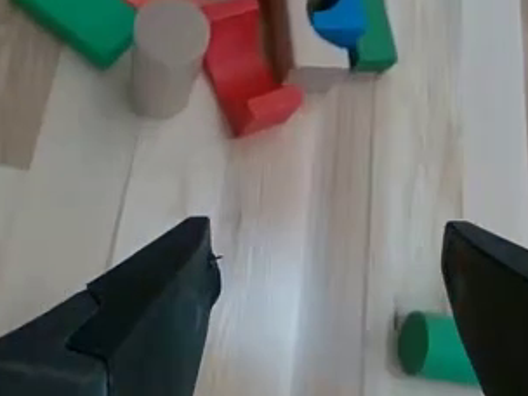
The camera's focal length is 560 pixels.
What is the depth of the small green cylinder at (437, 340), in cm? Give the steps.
True span ≈ 2.9 cm
Endpoints: (437, 313), (437, 379)
Span in pixels = 379 − 313 = 66 px
Depth = focal length × true span / span in pixels = 560 × 2.9 / 66 = 24.6 cm
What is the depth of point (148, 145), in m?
0.269
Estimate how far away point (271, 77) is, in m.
0.291
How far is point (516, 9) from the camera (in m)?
0.364
